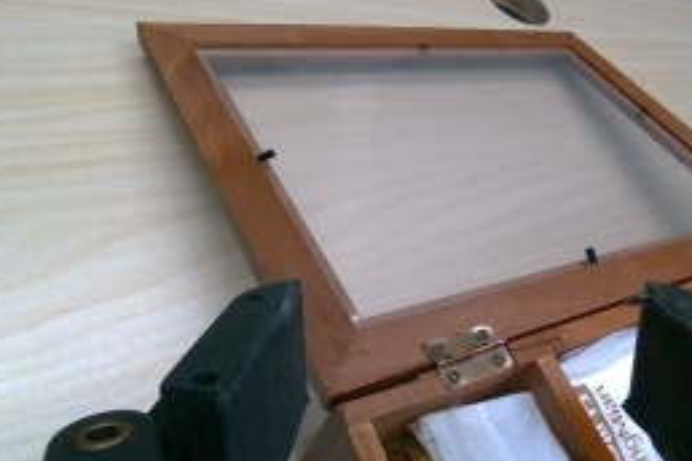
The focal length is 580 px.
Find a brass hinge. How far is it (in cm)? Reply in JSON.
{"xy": [468, 355], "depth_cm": 16.6}
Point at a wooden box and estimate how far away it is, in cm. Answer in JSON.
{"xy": [457, 175], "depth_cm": 28.2}
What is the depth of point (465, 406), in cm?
16.5
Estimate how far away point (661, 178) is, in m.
0.348
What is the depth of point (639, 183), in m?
0.336
